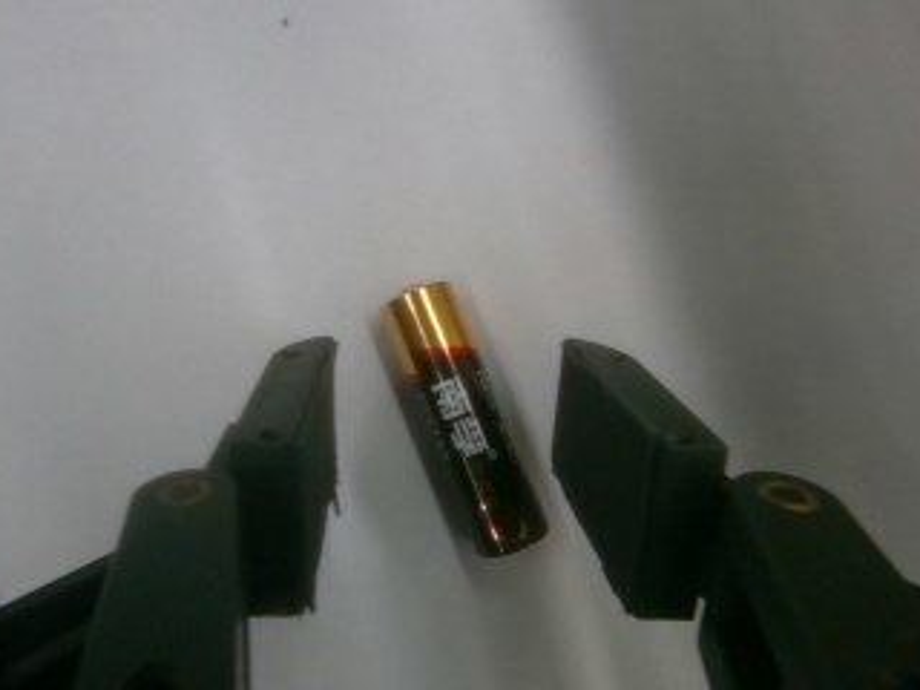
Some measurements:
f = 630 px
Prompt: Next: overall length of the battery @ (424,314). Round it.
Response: Probably 2 inches.

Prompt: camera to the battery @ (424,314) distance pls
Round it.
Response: Maybe 4 inches.

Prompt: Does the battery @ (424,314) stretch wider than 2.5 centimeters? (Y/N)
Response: N

